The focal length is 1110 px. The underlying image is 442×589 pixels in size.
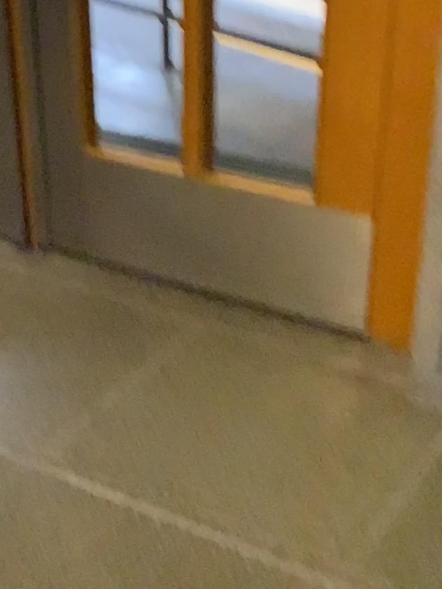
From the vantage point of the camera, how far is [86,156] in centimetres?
294

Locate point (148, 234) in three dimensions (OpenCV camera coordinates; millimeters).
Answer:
(-191, -158, 2928)

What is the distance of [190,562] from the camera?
6.50 ft

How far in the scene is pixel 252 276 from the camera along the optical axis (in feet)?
9.20

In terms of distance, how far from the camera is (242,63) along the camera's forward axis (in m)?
4.16

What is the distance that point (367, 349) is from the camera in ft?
8.64

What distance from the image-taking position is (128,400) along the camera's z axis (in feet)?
7.92

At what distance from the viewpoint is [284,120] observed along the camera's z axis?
405 centimetres

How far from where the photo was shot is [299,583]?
1.94 meters

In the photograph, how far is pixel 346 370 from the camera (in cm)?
253
